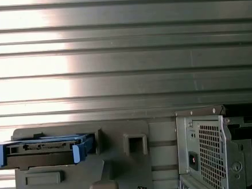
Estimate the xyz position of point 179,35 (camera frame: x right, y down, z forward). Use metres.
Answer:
(0.089, -0.098, 0.390)

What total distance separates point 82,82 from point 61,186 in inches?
6.70

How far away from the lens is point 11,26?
378mm

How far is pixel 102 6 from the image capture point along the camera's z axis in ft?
1.277

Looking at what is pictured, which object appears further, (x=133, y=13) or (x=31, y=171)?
(x=133, y=13)

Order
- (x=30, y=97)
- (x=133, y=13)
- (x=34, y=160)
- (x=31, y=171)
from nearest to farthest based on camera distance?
(x=34, y=160) → (x=31, y=171) → (x=30, y=97) → (x=133, y=13)

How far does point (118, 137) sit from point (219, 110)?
18.7 cm

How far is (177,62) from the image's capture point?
385 mm

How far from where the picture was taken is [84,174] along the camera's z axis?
0.349 m

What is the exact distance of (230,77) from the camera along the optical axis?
387 mm

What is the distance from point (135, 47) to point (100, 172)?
0.694 ft

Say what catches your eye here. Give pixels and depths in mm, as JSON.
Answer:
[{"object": "disk", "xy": [39, 148], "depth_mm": 212}]

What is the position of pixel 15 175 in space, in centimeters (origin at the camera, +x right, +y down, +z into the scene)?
(-17.6, 12.8, 34.4)

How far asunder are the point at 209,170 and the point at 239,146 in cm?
8.5

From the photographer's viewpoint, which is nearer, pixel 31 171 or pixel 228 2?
pixel 31 171

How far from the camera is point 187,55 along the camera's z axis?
38.7 cm

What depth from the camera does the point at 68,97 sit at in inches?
14.57

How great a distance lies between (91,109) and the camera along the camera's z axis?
37.0 cm
